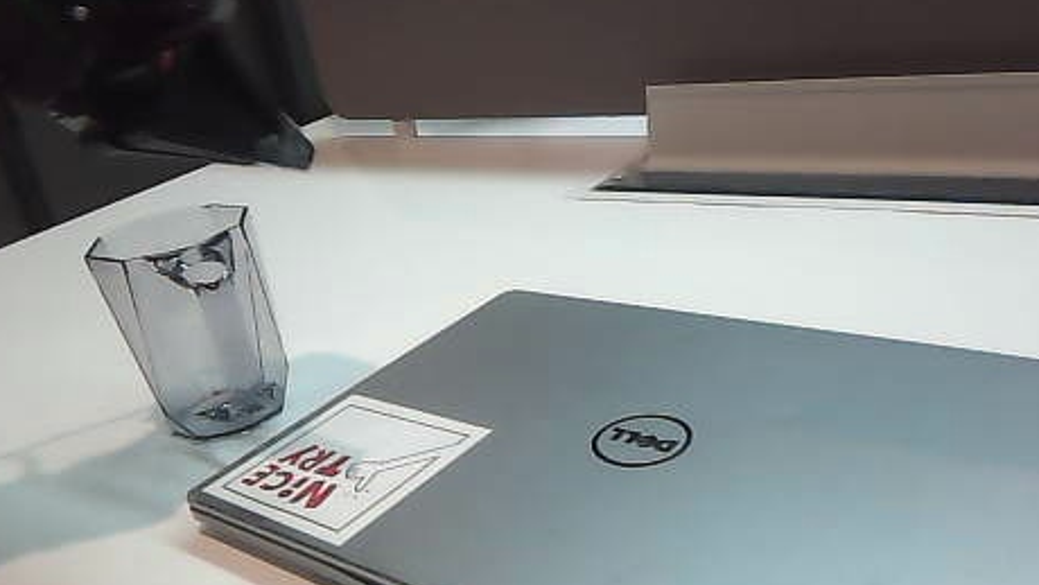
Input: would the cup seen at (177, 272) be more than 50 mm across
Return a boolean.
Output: True
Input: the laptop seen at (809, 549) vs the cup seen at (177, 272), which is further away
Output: The cup.
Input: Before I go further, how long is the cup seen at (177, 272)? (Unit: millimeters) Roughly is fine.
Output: 117 mm.
